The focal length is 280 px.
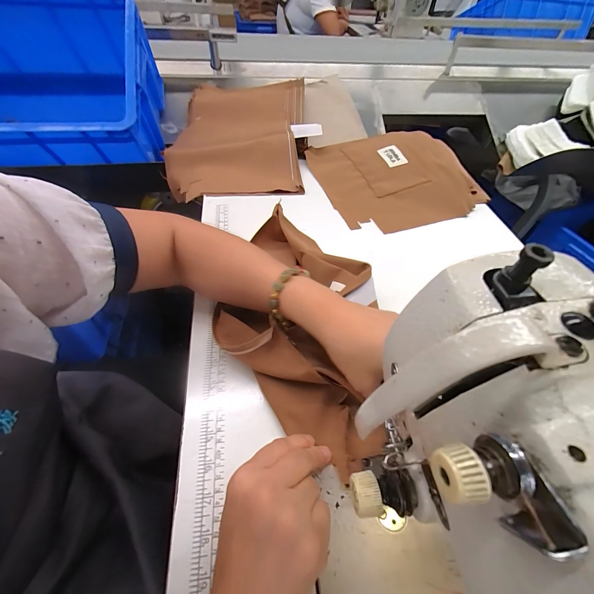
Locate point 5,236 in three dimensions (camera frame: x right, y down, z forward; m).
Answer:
(-0.214, -0.044, 0.204)

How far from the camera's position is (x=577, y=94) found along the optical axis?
815mm

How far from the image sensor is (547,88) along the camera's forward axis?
2.961 ft

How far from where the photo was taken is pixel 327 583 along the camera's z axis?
0.21m

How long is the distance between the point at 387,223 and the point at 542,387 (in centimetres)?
44.3

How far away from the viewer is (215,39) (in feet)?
2.35

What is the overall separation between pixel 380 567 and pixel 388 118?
0.98 m

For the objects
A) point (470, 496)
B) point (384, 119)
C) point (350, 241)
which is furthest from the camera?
point (384, 119)

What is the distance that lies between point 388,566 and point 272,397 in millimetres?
162

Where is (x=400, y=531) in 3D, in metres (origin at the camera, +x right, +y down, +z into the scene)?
(0.088, 0.198, 0.235)

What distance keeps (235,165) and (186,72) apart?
1.481 feet

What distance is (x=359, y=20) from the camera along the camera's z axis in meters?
1.60

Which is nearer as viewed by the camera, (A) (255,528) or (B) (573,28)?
(A) (255,528)

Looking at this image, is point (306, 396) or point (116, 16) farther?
point (116, 16)

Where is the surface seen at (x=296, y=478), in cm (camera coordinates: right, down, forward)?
(0.0, 13.4, 20.5)

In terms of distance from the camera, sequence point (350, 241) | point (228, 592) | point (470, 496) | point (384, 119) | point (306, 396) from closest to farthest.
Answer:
point (470, 496) → point (228, 592) → point (306, 396) → point (350, 241) → point (384, 119)

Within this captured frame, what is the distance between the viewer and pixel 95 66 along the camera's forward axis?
0.67 meters

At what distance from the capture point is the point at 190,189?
541 millimetres

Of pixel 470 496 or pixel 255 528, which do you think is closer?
pixel 470 496

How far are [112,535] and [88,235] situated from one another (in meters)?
0.37

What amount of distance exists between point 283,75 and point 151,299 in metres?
0.85

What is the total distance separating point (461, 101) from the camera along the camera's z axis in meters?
0.86

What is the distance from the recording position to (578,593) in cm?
7.0
